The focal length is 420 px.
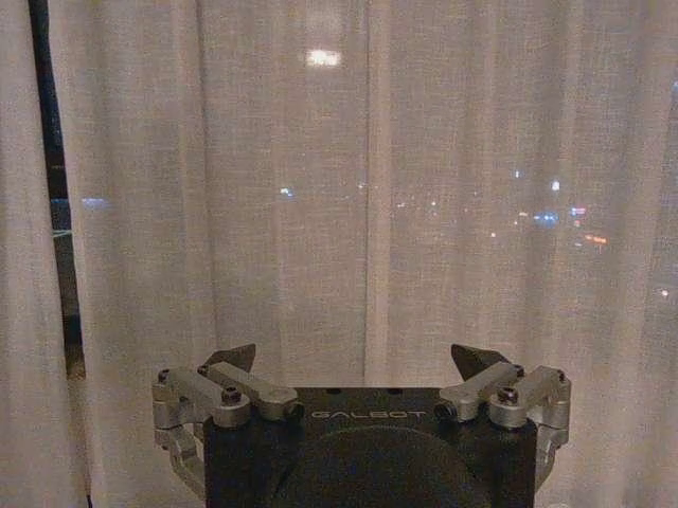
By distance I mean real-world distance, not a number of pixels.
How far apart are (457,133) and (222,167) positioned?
30.8 cm

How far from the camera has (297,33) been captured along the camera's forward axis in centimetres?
51.8

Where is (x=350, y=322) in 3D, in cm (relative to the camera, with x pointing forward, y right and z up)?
(57.6, 2.2, -9.1)

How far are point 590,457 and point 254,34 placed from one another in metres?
0.776

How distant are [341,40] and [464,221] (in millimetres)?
283

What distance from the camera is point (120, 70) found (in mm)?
513

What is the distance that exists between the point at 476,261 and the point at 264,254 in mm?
289

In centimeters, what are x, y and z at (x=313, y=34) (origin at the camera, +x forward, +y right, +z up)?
(51.9, -2.7, 28.2)

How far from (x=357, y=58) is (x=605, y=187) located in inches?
14.77

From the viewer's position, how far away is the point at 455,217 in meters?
0.558

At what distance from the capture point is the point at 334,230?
1.820 feet

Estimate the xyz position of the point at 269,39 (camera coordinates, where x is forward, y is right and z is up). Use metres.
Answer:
(0.519, -0.082, 0.275)

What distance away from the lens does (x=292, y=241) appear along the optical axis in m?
0.555

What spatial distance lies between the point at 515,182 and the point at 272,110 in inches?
13.15

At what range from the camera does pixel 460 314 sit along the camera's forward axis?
1.905 feet

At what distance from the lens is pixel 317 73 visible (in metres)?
0.524

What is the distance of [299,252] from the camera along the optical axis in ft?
1.828

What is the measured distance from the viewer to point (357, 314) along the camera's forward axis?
575 mm
